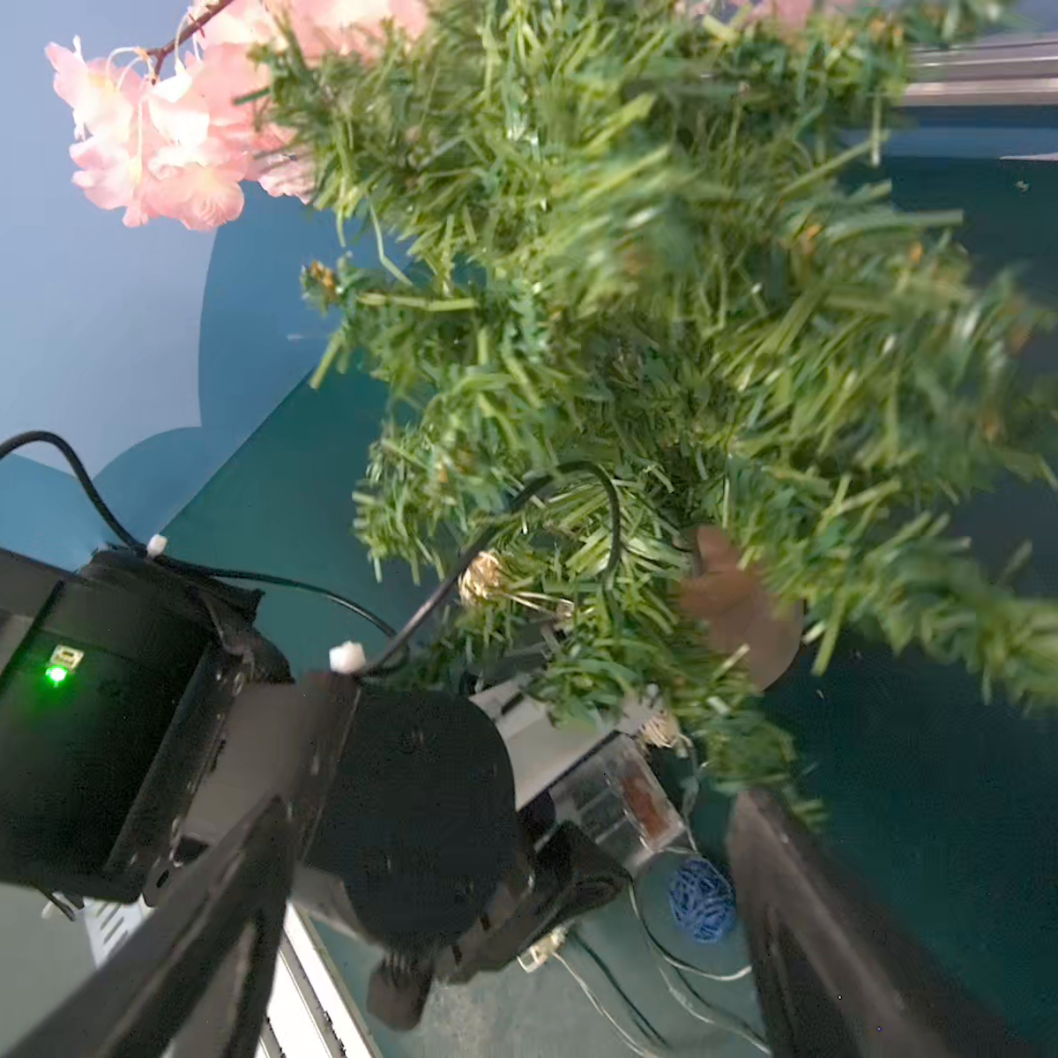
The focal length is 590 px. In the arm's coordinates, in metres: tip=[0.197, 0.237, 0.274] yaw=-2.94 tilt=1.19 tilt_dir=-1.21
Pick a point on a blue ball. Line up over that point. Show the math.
Blue ball: pixel (704, 897)
Where the gripper would land: (721, 974)
Error right in the picture ~ -0.001 m
Error up in the picture ~ 0.029 m
Picture right, in the arm's axes = (cos(yaw), sin(yaw)) = (cos(-2.94), sin(-2.94)) = (-0.980, -0.200)
Picture up, in the arm's axes = (-sin(yaw), cos(yaw)) = (0.200, -0.980)
Move = error right * picture right + error up * picture up = -0.001 * (-0.980, -0.200) + 0.029 * (0.200, -0.980) = (0.007, -0.028) m
Target = tip + move = (0.197, 0.237) + (0.007, -0.028) = (0.204, 0.209) m
Distance to move = sqrt(0.007**2 + (-0.028)**2) = 0.029 m
Lined up already (within 0.02 m)? 0.029 >= 0.02, so no
